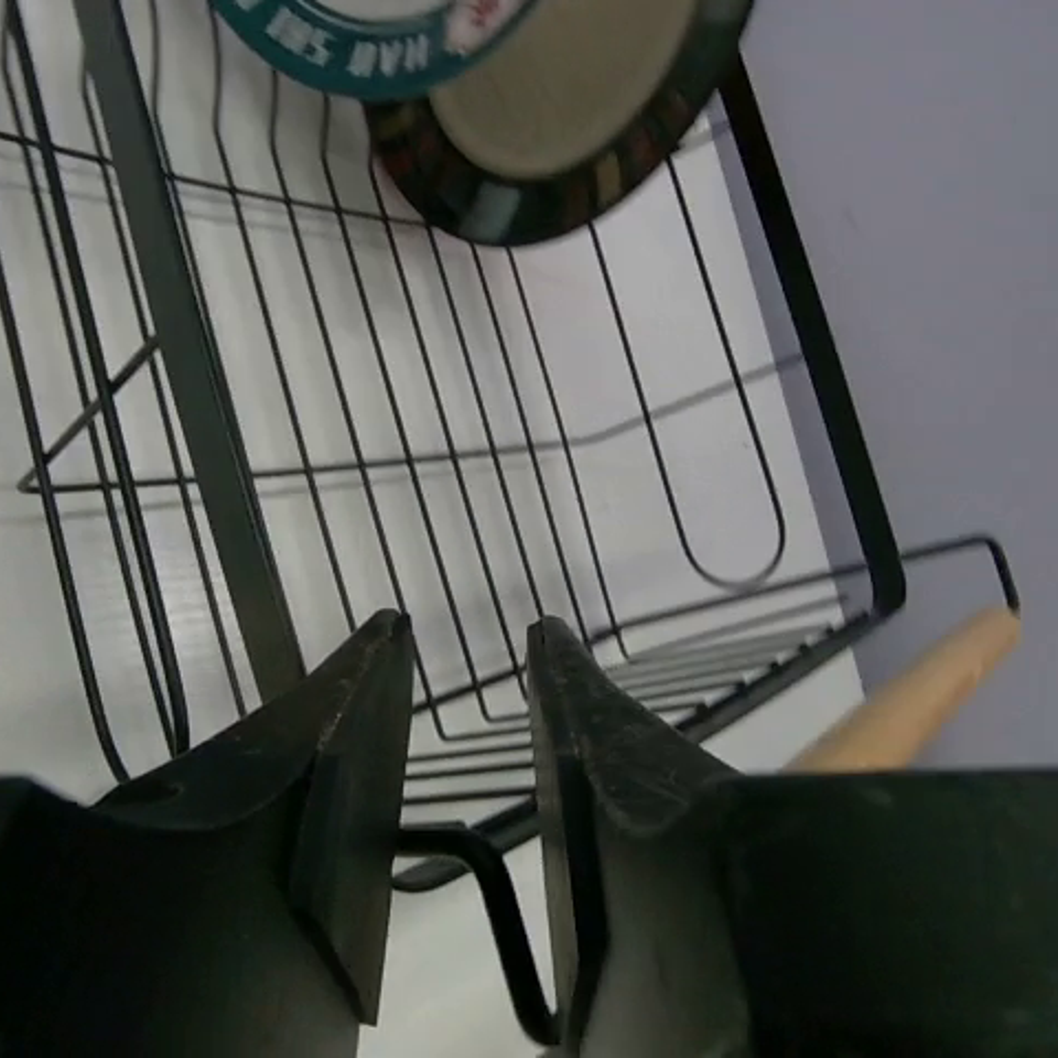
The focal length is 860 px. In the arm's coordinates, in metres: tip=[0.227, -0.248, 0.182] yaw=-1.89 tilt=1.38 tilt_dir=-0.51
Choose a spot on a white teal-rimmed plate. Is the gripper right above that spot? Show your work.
White teal-rimmed plate: pixel (364, 49)
Spot straight below the gripper: (79, 757)
Offset right in the picture: about 0.014 m
Offset up in the picture: about 0.234 m
Picture right, in the arm's axes = (cos(yaw), sin(yaw)) = (cos(-1.89), sin(-1.89)) = (-0.314, -0.949)
Picture up, in the arm's axes = (-sin(yaw), cos(yaw)) = (0.949, -0.314)
Move = offset right * picture right + offset up * picture up = 0.014 * (-0.314, -0.949) + 0.234 * (0.949, -0.314) = (0.218, -0.087) m
Goal = tip + move = (0.227, -0.248) + (0.218, -0.087) = (0.445, -0.335) m
Length of the move = sqrt(0.218^2 + (-0.087)^2) = 0.235 m
Lined up (within 0.02 m)? 0.235 >= 0.02, so no
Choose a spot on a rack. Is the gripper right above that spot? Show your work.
Rack: pixel (311, 413)
Spot straight below the gripper: (79, 757)
Offset right in the picture: about 0.066 m
Offset up in the picture: about 0.150 m
Picture right, in the arm's axes = (cos(yaw), sin(yaw)) = (cos(-1.89), sin(-1.89)) = (-0.314, -0.949)
Picture up, in the arm's axes = (-sin(yaw), cos(yaw)) = (0.949, -0.314)
Move = offset right * picture right + offset up * picture up = 0.066 * (-0.314, -0.949) + 0.150 * (0.949, -0.314) = (0.122, -0.110) m
Goal = tip + move = (0.227, -0.248) + (0.122, -0.110) = (0.349, -0.358) m
Length of the move = sqrt(0.122^2 + (-0.110)^2) = 0.164 m
Lined up (within 0.02 m)? 0.164 >= 0.02, so no
